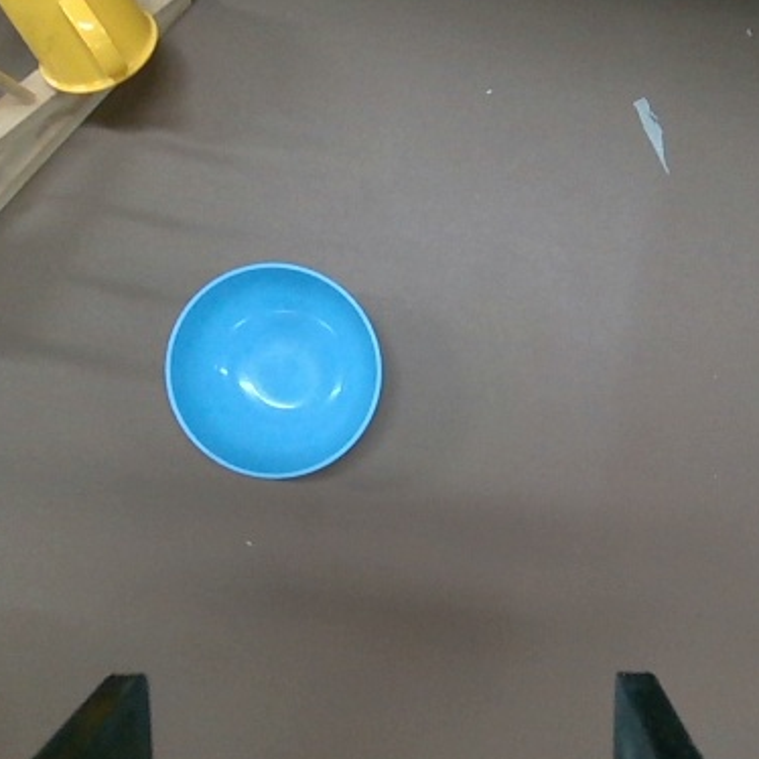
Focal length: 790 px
How wide is the blue bowl from the gripper's point of view? Report lengths in centimetres. A rough figure will do.
13
Guess how far the blue bowl is from the lens. Report lengths in centimetres. A rough figure will do.
53
